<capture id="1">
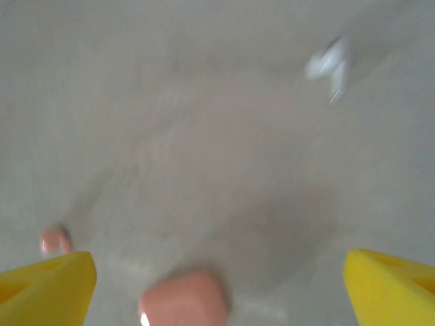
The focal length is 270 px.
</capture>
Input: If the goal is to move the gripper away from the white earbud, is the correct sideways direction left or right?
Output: left
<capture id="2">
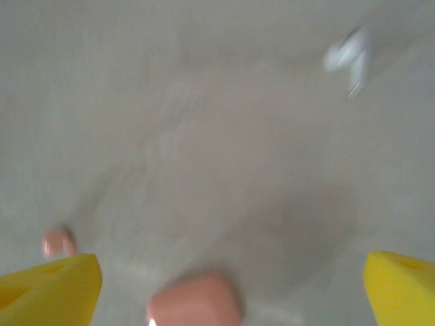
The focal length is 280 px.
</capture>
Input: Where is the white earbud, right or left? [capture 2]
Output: right
